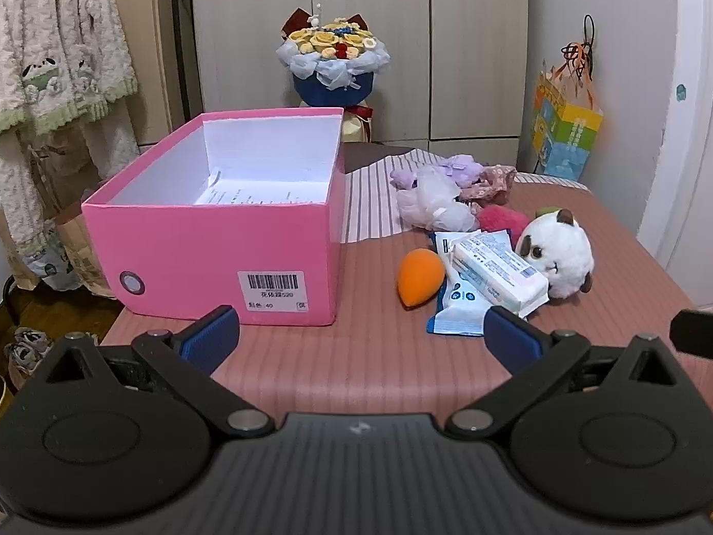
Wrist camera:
**Question:** Is the width of the orange egg-shaped sponge over 2 centimetres?
1. Yes
2. No
**Answer:** 1.

**Question:** To put the orange egg-shaped sponge where the open pink cardboard box @ (209,257) is, should it go right or left in the photo?
1. left
2. right
**Answer:** 1.

